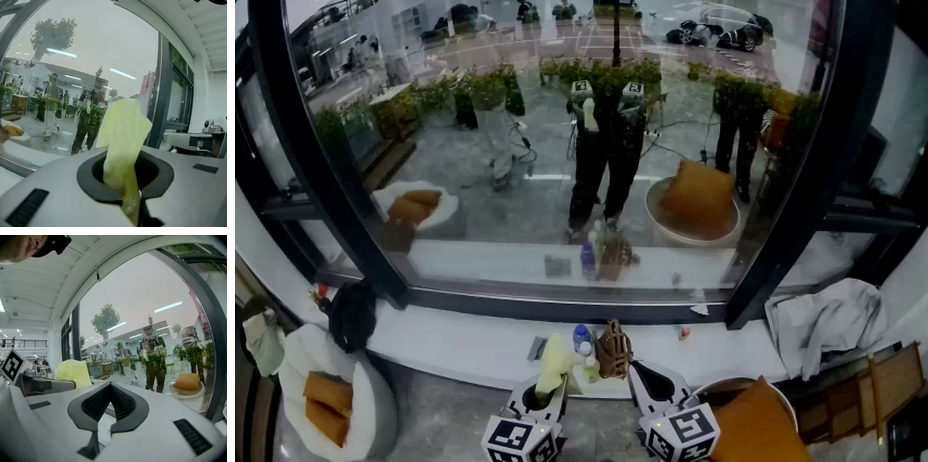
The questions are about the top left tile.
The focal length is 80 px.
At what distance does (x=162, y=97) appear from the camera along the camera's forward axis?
0.741 metres

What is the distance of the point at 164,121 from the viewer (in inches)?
27.83

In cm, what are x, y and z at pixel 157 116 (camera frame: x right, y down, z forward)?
(47.2, 3.6, 76.0)

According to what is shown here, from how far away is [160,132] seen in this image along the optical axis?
70.9 centimetres

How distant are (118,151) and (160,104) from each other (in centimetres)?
83.3

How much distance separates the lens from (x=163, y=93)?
28.94 inches

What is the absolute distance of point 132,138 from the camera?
9.5cm

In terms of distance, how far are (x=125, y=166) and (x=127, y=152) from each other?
0.074 feet

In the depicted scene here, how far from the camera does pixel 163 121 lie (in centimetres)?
70.2

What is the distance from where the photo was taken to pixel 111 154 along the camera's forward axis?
0.312 feet

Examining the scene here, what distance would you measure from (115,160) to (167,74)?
3.265 feet

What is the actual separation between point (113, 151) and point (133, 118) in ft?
0.161

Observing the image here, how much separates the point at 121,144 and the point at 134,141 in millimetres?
17

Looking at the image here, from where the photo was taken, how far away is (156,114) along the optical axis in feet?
2.560

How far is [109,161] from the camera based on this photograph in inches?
3.71

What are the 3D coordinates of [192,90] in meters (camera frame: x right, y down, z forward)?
(1.523, -0.432, 1.029)

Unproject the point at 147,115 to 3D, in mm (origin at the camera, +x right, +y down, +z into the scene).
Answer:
(411, 32, 882)
